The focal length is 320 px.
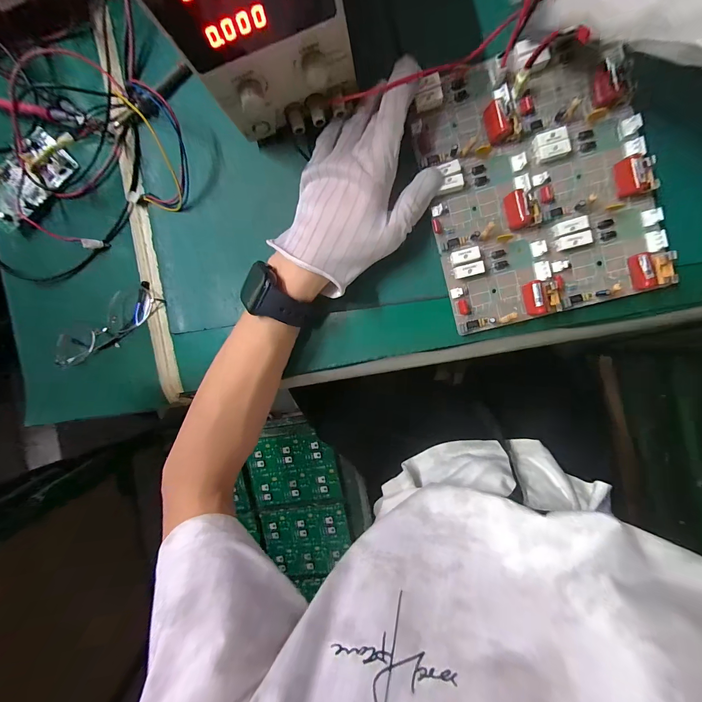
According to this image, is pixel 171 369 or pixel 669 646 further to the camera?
pixel 171 369

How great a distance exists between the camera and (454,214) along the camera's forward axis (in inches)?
10.80

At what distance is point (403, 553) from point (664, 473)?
0.775 m

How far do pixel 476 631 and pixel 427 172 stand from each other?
0.366 metres

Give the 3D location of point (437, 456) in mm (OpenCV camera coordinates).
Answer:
(120, 147, 442)

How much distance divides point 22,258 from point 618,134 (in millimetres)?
582

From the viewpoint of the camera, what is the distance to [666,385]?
65.7 centimetres

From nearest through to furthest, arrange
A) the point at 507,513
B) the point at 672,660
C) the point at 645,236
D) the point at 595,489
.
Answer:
the point at 672,660, the point at 645,236, the point at 507,513, the point at 595,489

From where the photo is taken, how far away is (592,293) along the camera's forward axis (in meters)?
0.261

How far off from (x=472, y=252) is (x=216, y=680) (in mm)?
351

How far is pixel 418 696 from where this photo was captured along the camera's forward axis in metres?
0.217

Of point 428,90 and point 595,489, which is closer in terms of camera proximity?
point 428,90

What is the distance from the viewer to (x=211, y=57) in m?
0.206

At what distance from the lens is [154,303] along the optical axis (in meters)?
0.323

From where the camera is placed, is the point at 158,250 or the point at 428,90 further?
the point at 158,250

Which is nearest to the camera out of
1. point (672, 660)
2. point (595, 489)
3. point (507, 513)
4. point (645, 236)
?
point (672, 660)

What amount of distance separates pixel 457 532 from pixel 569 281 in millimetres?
260

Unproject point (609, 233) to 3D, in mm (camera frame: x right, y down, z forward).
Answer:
(207, -94, 256)

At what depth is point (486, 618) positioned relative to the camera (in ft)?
0.840

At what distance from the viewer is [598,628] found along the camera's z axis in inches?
8.54

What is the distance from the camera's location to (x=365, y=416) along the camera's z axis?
32.74 inches

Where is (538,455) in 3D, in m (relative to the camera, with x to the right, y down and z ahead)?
(0.240, 0.133, 0.407)

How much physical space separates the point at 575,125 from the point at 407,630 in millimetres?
424
